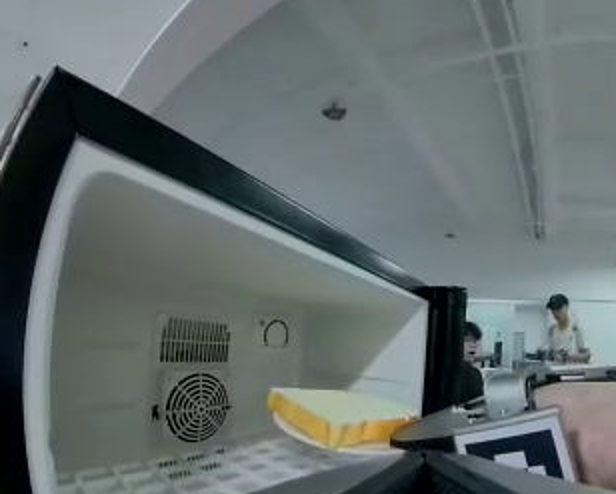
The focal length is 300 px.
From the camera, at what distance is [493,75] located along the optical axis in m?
2.020

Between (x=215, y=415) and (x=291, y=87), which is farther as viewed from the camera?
(x=291, y=87)

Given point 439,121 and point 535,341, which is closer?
point 439,121

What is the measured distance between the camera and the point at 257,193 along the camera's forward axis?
176 mm

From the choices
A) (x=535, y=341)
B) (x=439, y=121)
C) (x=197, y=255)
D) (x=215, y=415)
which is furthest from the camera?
(x=535, y=341)

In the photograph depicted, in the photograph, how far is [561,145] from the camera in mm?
2408

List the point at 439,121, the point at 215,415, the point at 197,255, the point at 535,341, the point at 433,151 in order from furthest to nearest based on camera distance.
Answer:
the point at 535,341, the point at 433,151, the point at 439,121, the point at 215,415, the point at 197,255

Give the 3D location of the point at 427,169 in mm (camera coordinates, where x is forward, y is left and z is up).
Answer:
(3485, -1375, 994)

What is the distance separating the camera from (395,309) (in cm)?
36.4

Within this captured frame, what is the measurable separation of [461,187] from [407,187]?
71.8cm

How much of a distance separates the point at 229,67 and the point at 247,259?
10.238 ft

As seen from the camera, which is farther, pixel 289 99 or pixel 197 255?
pixel 289 99

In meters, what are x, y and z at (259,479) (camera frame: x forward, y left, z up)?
(0.239, 0.060, -0.207)

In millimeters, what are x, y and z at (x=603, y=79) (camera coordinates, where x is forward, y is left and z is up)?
(1595, -2170, 1551)

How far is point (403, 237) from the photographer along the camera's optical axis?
5.271 meters

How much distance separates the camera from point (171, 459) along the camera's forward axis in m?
0.276

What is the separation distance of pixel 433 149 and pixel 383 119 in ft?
2.165

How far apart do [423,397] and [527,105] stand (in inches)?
112.15

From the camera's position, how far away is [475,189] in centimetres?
358.3

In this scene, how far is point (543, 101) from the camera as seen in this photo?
2.023 meters

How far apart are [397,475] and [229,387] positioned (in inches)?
12.85

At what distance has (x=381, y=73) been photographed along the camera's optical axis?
2.476 metres

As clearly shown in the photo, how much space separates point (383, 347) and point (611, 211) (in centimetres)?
480.0
